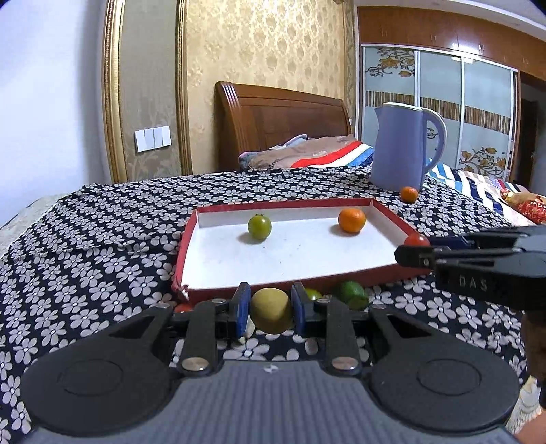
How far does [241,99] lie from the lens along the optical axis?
4.253ft

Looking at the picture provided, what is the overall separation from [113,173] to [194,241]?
758 mm

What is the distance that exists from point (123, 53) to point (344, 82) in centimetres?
252.9

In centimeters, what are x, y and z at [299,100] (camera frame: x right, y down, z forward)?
(22.4, -96.6, 178.2)

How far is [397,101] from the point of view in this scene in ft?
9.747

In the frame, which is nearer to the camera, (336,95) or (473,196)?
(473,196)

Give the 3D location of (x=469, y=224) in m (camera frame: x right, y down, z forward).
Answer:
(0.434, -0.005, 0.431)

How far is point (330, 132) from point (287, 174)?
1.753m

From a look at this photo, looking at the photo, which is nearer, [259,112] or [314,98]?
[259,112]

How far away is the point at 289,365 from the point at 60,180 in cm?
108.8

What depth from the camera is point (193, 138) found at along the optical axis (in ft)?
3.930

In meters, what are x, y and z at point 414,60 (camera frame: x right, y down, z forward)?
(1.998, -2.301, 2.547)

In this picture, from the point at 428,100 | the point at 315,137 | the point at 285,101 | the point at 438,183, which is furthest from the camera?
the point at 428,100

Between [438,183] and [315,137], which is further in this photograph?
[315,137]

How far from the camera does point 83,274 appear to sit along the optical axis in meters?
0.286

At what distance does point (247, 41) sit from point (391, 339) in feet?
5.602

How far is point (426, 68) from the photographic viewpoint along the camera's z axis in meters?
2.504

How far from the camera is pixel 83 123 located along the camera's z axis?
0.756 meters

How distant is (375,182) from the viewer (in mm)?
649

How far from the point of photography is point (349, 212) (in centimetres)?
38.6

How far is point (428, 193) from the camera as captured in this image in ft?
1.984

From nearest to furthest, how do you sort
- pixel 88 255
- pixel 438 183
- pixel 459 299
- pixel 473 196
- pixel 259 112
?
pixel 459 299 < pixel 88 255 < pixel 438 183 < pixel 473 196 < pixel 259 112

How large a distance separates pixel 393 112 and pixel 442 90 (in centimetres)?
320.3
